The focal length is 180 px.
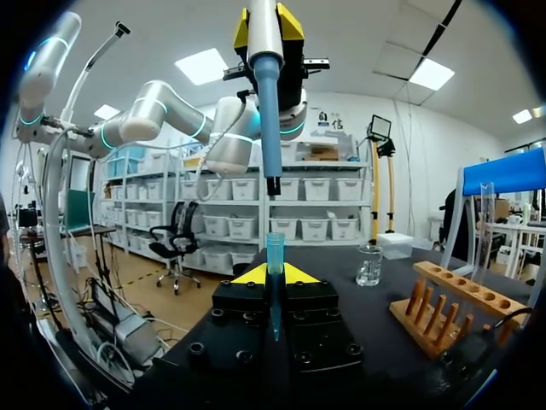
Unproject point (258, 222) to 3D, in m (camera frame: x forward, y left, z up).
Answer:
(2.035, 0.201, -0.260)

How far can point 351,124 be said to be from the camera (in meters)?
2.274

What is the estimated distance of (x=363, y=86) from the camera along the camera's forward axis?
2038mm

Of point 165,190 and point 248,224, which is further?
point 165,190

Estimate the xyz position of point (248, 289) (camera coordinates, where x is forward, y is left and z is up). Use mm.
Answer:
(83, 14, -46)

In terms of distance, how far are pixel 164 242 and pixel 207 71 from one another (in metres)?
2.141

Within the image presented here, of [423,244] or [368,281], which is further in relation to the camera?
[423,244]

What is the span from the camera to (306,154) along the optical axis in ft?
7.144

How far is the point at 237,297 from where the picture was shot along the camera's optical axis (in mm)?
75

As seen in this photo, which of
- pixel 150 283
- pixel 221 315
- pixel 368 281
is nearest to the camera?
pixel 221 315

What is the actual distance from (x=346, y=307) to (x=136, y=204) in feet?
11.851

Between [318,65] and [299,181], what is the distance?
5.631ft

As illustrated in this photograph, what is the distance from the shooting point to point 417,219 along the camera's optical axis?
2.060 m

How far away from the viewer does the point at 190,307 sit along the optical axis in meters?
1.259

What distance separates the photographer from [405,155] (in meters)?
2.120

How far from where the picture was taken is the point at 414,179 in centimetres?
209.7

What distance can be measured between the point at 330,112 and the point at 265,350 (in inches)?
107.25

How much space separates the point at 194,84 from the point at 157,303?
2.812 meters

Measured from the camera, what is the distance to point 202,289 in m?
1.638

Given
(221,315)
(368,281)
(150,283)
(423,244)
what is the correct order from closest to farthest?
1. (221,315)
2. (368,281)
3. (423,244)
4. (150,283)

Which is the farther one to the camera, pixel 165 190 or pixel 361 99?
pixel 361 99

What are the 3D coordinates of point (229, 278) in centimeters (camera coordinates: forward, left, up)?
(201.0, 58.4, -97.4)

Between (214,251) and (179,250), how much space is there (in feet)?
1.893
